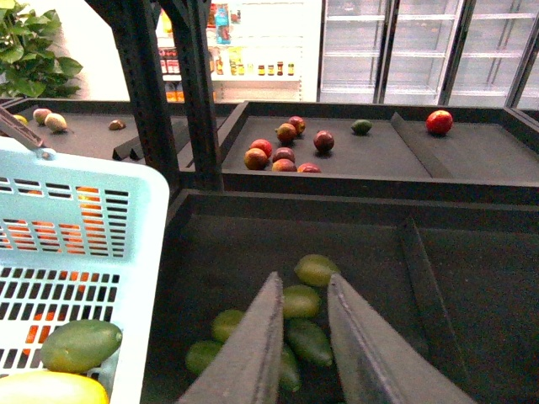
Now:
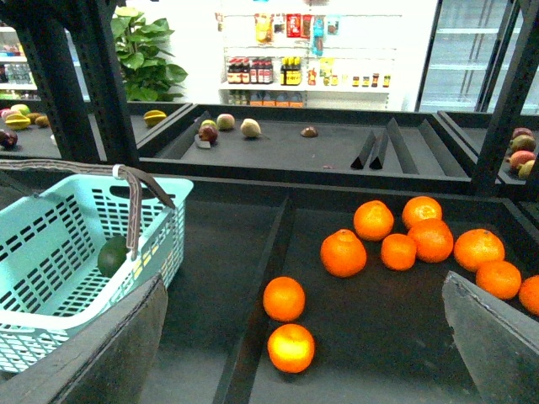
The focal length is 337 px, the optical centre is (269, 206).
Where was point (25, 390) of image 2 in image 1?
on the gripper
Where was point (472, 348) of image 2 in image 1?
on the gripper
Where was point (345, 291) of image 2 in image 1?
hidden
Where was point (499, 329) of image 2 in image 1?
on the gripper
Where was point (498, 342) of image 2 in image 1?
on the gripper
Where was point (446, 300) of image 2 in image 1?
on the gripper
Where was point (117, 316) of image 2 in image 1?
on the gripper
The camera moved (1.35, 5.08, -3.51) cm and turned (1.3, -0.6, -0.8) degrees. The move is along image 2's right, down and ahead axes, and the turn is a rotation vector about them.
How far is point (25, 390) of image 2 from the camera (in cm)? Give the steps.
In image 1: it moves with the camera, so can't triangulate
Estimated depth ≈ 5.9 cm
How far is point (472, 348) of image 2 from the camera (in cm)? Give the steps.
In image 1: it moves with the camera, so can't triangulate
Estimated depth ≈ 8.6 cm
